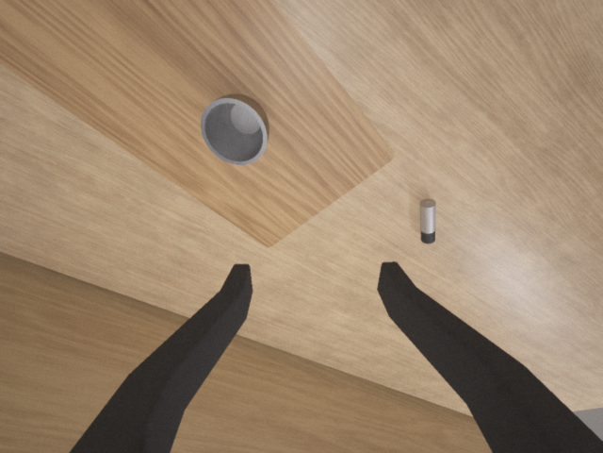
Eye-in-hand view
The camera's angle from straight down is 41 degrees.
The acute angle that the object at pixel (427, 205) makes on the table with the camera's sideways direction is 72 degrees.
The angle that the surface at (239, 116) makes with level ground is 0 degrees.
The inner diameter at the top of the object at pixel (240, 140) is 2 inches.
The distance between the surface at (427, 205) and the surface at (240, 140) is 9 inches.
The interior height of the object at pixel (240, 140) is 2 inches.
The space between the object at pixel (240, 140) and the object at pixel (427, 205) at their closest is 8 inches.
